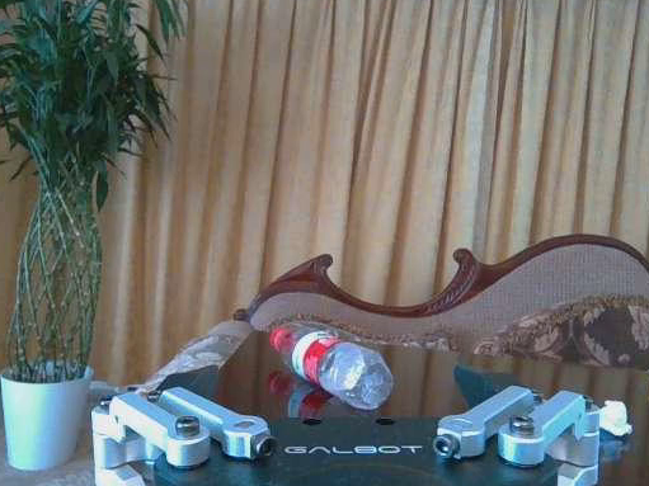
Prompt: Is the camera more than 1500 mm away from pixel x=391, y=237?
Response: yes

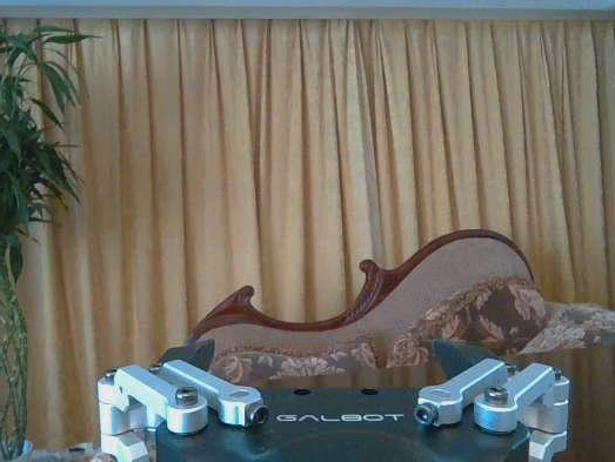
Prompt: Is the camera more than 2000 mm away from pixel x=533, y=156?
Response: yes

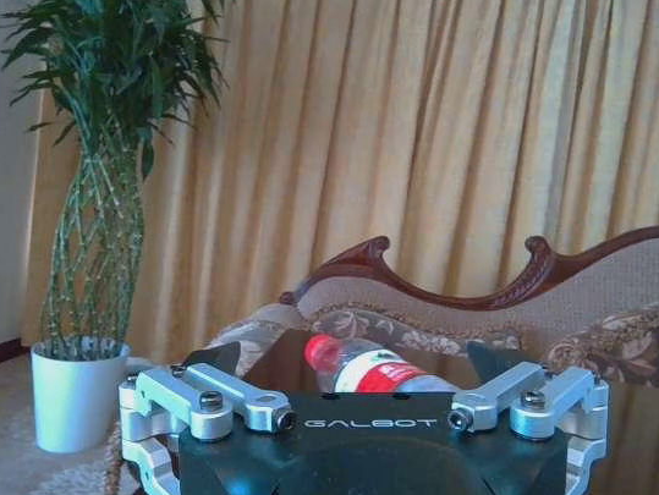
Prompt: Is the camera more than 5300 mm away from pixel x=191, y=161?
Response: no

